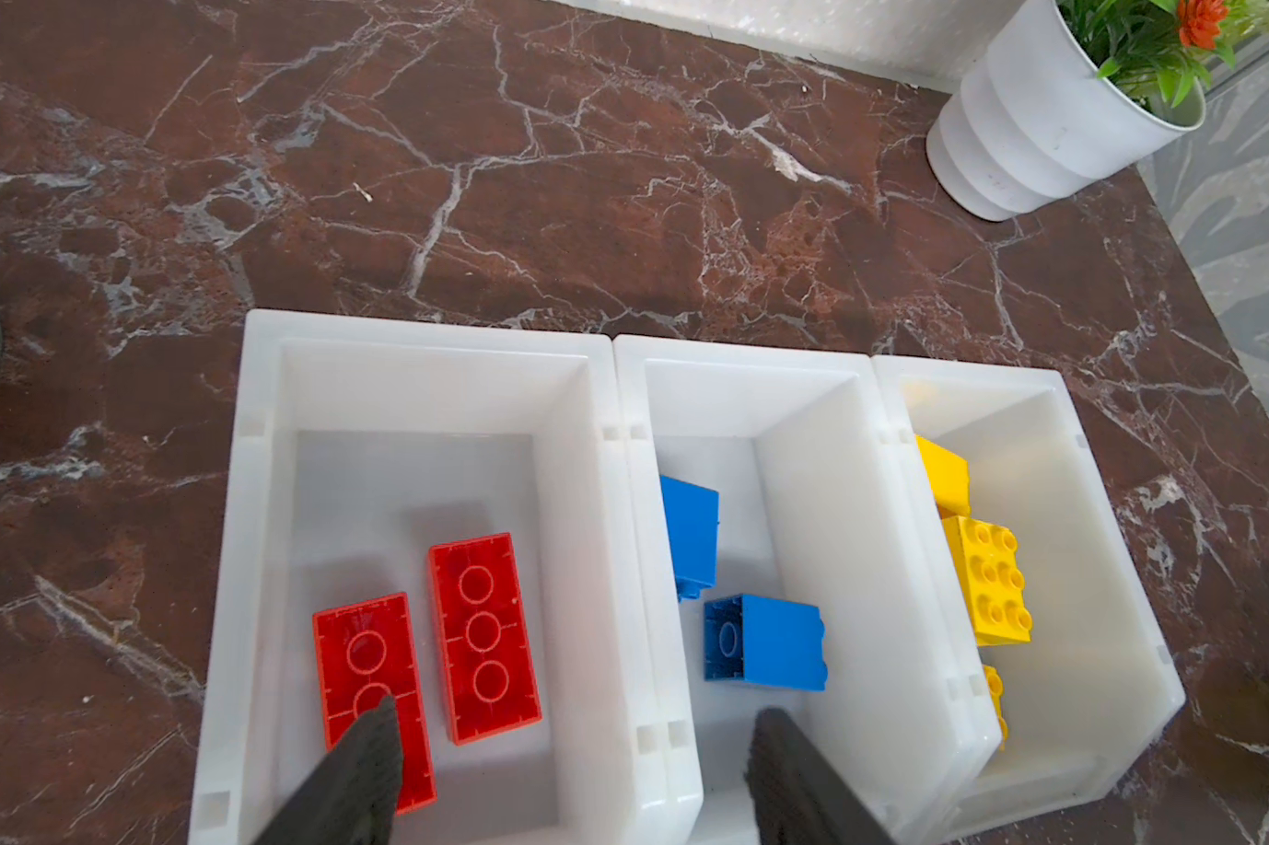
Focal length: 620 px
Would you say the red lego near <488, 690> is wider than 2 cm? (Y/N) Y.
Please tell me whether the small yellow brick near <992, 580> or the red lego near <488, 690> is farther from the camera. small yellow brick
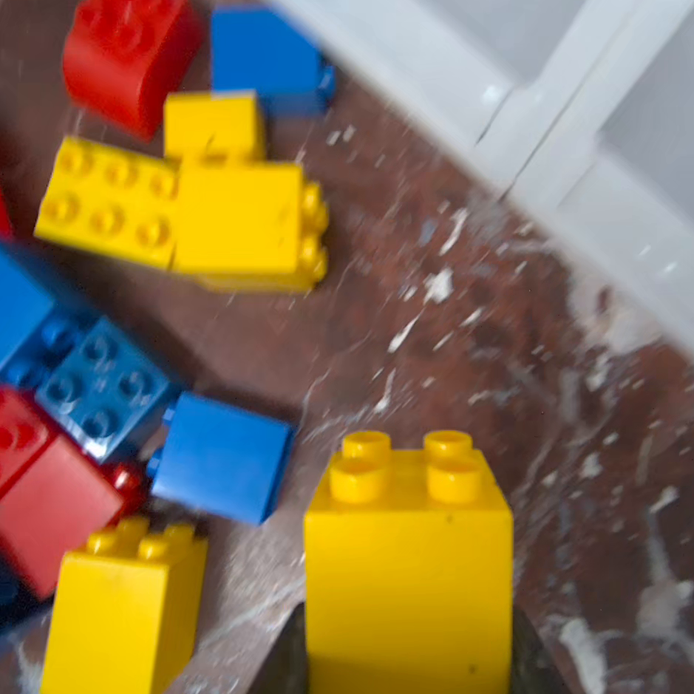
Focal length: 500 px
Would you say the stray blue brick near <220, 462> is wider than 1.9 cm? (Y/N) Y.
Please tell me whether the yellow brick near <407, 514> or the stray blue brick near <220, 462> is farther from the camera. stray blue brick
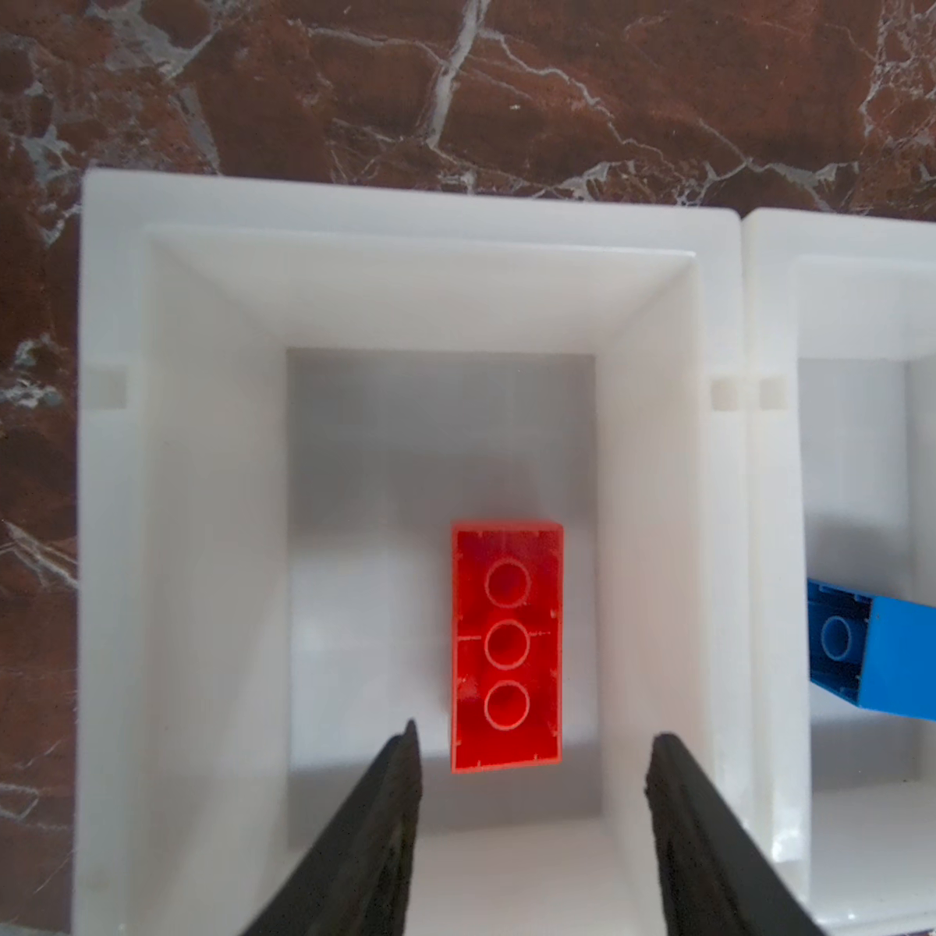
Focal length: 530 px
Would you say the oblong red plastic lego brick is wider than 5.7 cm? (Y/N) N.
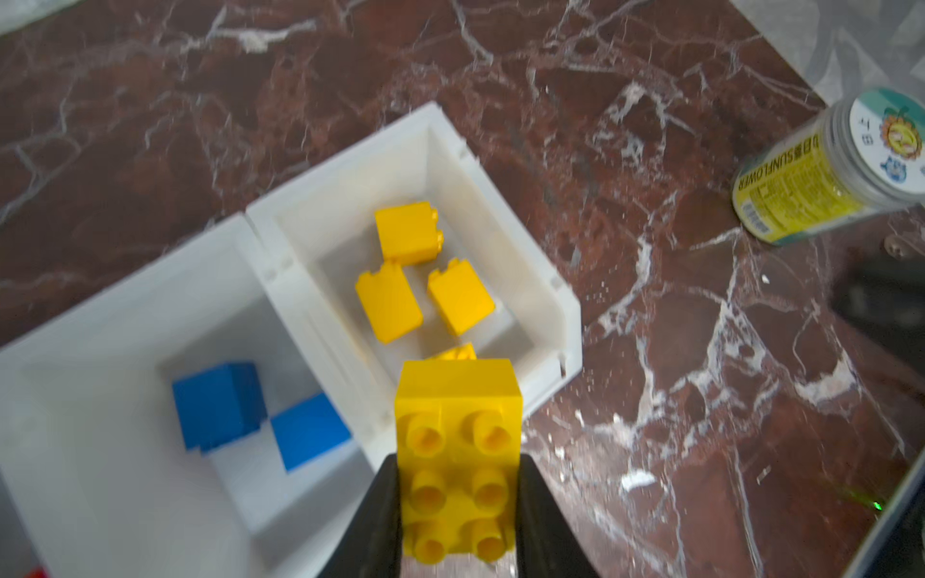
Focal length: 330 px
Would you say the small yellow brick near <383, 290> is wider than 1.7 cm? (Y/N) Y.
